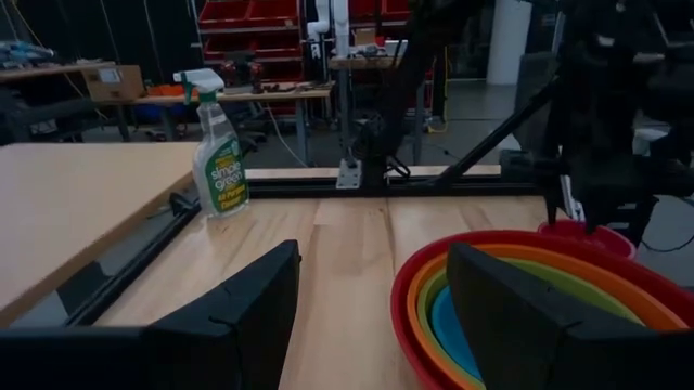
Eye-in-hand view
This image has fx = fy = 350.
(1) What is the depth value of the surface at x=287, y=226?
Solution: 66.4 centimeters or so.
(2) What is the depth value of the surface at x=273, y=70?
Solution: 357.0 centimeters or so.
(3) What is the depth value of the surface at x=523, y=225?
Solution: 62.3 centimeters or so.
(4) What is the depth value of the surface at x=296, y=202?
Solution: 75.5 centimeters or so.
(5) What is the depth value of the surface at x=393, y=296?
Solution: 32.2 centimeters or so.
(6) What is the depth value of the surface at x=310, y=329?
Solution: 43.3 centimeters or so.
